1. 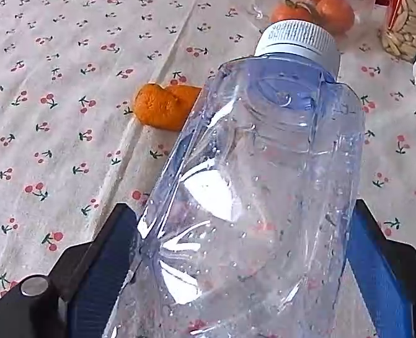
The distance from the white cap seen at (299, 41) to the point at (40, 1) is 381 mm.
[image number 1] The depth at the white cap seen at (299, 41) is 119 mm.
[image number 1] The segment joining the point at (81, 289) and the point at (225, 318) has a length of 39 mm.
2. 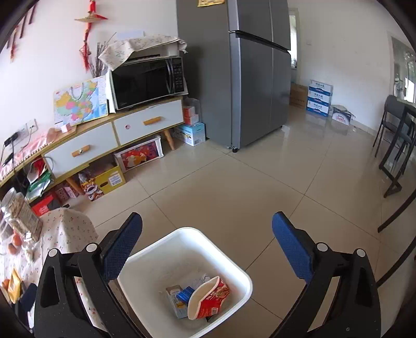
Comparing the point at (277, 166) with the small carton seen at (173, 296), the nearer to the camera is the small carton seen at (173, 296).
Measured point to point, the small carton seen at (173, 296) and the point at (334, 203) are 880 mm apart.
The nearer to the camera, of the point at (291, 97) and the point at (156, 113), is the point at (156, 113).
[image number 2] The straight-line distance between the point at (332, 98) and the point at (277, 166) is 2282 mm.
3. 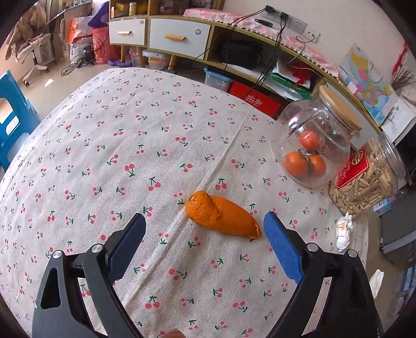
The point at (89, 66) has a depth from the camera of 885 mm.
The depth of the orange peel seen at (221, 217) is 149 mm.
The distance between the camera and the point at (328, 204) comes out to 207 mm.
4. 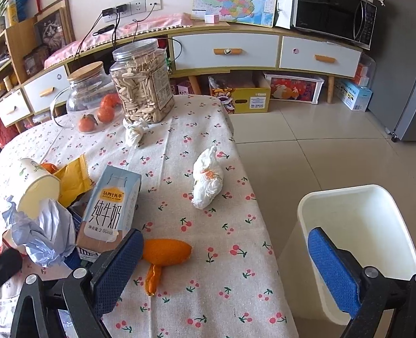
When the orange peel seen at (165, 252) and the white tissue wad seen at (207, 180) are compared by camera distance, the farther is the white tissue wad.
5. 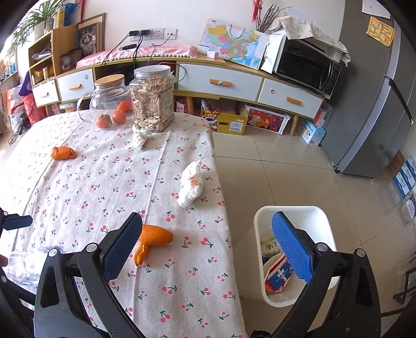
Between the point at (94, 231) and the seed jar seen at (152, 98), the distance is 287 mm.
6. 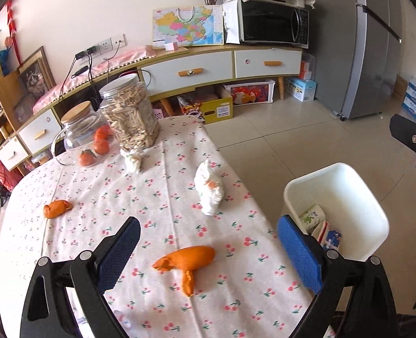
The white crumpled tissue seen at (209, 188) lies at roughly 248 mm from the camera.
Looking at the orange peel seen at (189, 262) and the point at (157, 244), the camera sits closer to the orange peel seen at (189, 262).
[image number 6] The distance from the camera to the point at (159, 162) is 326 mm.
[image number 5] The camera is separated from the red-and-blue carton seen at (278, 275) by 352 mm.
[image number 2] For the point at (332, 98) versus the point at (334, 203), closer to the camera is the point at (334, 203).
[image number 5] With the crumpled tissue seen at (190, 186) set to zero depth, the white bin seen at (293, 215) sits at 99 mm.
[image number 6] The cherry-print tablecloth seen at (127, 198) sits 278 mm from the camera.
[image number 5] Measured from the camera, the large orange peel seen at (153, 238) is 185 mm away.
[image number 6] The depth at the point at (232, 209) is 251 mm.
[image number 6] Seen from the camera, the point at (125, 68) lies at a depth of 676 mm.
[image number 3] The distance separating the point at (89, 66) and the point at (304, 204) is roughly 1648 mm.
